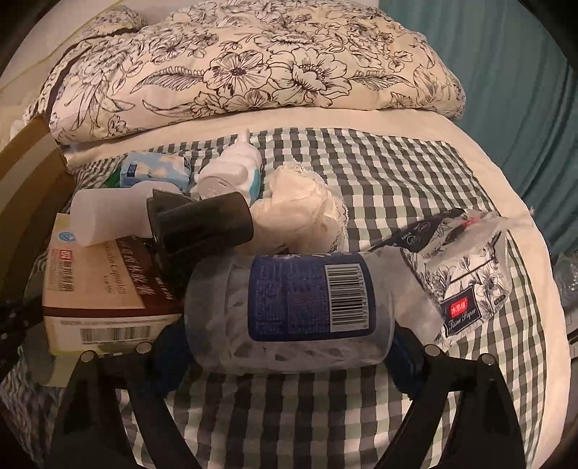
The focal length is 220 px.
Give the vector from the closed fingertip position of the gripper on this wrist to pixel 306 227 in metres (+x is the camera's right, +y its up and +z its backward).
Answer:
(0.010, 0.046, -0.007)

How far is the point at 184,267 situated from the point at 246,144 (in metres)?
0.12

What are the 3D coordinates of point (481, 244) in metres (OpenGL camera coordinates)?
(0.094, -0.001, -0.079)

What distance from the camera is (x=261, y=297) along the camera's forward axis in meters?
0.08

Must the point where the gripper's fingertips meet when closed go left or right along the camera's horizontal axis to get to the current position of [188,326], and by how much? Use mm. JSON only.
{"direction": "left", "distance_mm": 43}

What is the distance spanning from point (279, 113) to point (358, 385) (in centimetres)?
35.6

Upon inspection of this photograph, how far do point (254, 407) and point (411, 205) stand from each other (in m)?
0.20

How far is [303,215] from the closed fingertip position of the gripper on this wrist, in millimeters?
54

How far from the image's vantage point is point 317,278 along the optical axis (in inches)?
3.45

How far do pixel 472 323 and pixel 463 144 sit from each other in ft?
1.12

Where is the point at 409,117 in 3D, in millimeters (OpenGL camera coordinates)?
(225, 234, -322)

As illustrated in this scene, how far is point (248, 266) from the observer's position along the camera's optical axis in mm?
94

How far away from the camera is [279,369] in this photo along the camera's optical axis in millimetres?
83

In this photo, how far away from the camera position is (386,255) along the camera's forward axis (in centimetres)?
10.7

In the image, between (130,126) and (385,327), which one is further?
(130,126)

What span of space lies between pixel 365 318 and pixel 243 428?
9.3cm

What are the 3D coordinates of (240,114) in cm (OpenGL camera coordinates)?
(-7.7, 20.8, -31.3)

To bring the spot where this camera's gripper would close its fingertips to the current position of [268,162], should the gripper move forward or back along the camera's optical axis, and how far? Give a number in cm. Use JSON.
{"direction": "forward", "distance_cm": 8.6}

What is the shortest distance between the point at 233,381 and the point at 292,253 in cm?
8.8

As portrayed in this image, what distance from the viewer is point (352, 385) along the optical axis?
0.349ft

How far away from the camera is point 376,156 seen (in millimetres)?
218

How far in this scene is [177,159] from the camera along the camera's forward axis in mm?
207

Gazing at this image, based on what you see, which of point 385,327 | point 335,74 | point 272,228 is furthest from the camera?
point 335,74

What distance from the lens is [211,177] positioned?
0.15m

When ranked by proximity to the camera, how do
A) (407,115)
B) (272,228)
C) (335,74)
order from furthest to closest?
1. (407,115)
2. (335,74)
3. (272,228)

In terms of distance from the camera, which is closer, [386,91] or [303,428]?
[303,428]

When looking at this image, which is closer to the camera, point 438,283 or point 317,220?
point 438,283
